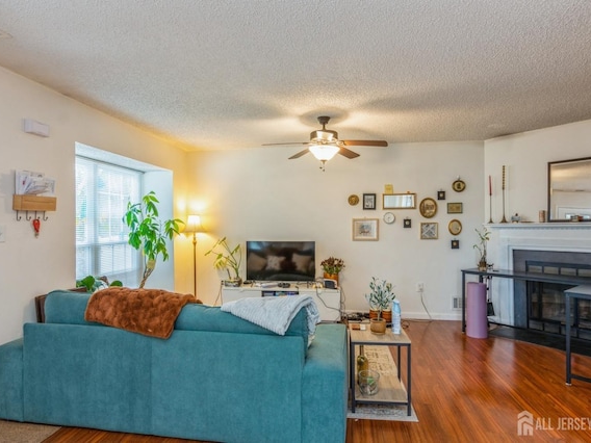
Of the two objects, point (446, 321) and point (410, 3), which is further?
point (446, 321)

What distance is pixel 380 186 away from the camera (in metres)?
5.13

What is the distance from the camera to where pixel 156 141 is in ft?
15.4

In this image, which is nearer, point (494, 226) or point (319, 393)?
point (319, 393)

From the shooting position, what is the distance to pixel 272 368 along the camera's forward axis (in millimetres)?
2007

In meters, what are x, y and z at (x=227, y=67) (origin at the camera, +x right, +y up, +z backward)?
(-0.50, 1.14, -2.61)

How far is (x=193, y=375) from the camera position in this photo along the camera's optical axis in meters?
2.10

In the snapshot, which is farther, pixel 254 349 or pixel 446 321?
pixel 446 321

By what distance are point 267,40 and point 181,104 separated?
4.92 ft

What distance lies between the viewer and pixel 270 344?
2.02 m

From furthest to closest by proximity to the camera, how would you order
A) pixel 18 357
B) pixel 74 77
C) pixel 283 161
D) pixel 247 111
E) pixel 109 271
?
pixel 283 161 → pixel 109 271 → pixel 247 111 → pixel 74 77 → pixel 18 357

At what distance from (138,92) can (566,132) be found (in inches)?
181

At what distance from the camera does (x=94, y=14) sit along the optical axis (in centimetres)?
195

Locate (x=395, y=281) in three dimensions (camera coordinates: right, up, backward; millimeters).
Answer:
(1434, -856, -5074)

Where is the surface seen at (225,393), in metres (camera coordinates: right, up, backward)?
(-0.41, -1.00, -2.07)

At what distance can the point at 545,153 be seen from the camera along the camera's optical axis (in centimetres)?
425

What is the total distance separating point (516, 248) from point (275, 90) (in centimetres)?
358

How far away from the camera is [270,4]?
1866 mm

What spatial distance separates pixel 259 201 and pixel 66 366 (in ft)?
11.5

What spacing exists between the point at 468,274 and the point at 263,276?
9.00 feet

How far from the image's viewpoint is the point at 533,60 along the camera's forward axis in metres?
2.50

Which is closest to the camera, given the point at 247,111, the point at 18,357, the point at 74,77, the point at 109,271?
the point at 18,357

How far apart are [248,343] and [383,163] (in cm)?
377
